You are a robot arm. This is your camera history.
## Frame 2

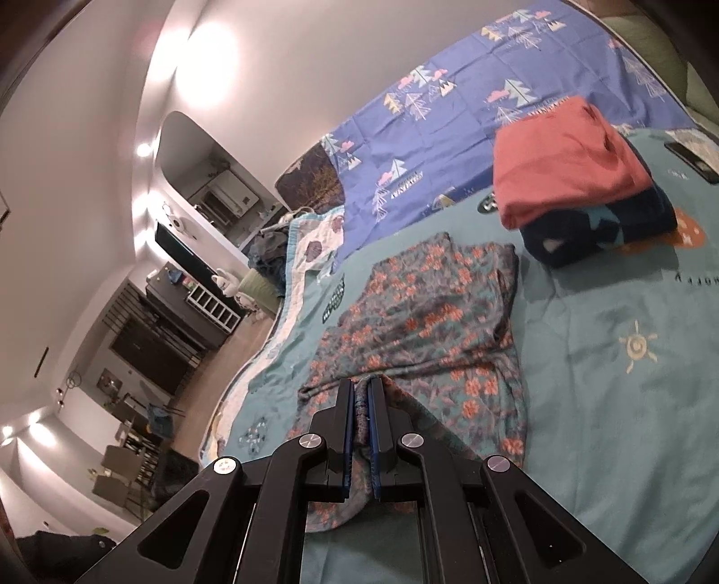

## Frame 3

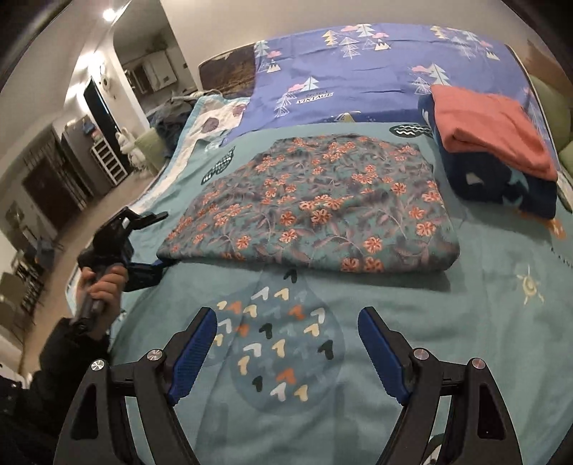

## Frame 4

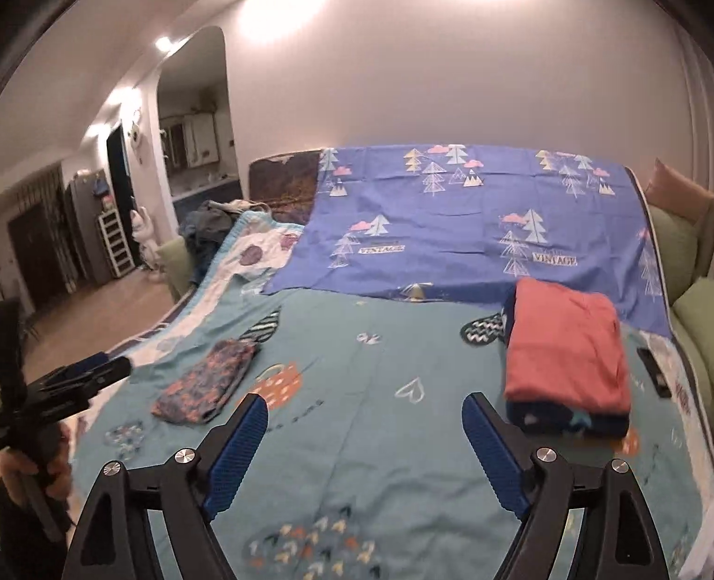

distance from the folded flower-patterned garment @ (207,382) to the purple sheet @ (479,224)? 93.2 cm
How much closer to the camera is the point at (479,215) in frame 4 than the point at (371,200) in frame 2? 15.4 cm
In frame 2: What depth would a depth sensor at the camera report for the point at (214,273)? 321.9 cm
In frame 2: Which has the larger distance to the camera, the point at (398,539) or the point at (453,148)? the point at (453,148)
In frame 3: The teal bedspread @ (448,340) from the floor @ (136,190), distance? 313.2 cm
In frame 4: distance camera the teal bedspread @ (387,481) 26.6 cm
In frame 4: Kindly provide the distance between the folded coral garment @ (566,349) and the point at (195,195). 336.6 cm
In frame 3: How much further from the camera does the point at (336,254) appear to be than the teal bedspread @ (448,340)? 7.9 cm
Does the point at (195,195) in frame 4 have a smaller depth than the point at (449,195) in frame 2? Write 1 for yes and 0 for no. 0
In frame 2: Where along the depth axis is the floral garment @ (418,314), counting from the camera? 35.9 cm
